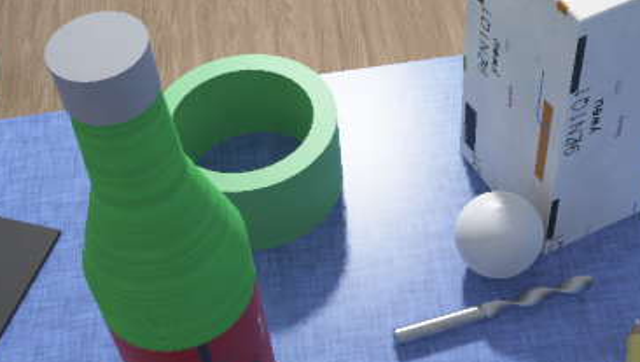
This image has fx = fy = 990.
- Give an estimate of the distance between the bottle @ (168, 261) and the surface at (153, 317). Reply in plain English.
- The distance is about 24 millimeters.
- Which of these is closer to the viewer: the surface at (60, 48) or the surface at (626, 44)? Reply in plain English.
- The surface at (60, 48).
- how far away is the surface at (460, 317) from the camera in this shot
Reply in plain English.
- Approximately 476 millimeters.
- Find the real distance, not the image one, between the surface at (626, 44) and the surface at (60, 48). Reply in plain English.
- About 241 millimeters, straight-line.
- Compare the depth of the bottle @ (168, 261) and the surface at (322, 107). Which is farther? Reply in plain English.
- Probably the surface at (322, 107).
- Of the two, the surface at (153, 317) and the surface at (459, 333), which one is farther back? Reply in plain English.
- The more distant is the surface at (459, 333).
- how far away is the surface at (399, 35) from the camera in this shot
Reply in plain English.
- Roughly 2016 millimeters from the viewpoint.
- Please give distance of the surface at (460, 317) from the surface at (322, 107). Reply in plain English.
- The distance is about 131 millimeters.
